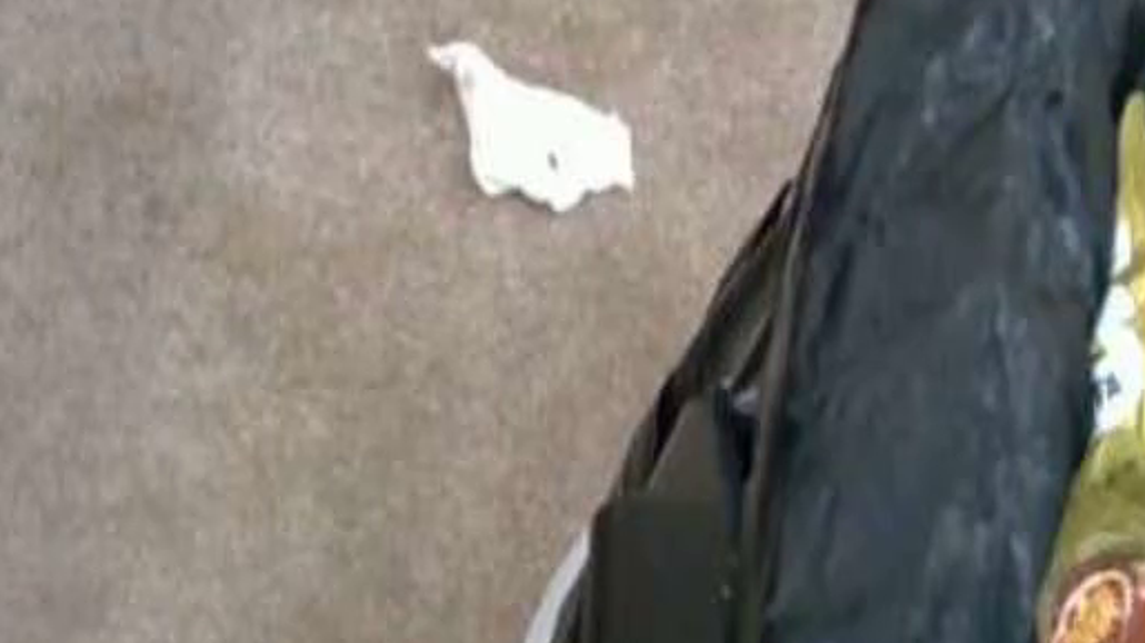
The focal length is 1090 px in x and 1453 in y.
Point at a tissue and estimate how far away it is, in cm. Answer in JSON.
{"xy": [534, 132], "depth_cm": 62.9}
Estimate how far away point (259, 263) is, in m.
0.556
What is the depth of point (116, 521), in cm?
48.8
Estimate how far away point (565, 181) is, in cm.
63.1
